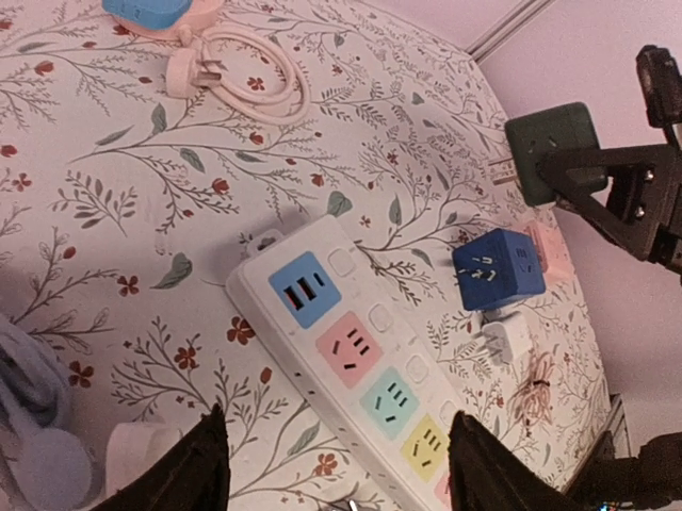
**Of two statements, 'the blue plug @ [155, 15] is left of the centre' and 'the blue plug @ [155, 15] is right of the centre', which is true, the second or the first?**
The first.

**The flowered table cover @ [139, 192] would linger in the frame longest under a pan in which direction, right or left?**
Left.

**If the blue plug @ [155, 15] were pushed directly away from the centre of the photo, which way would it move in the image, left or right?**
Left.

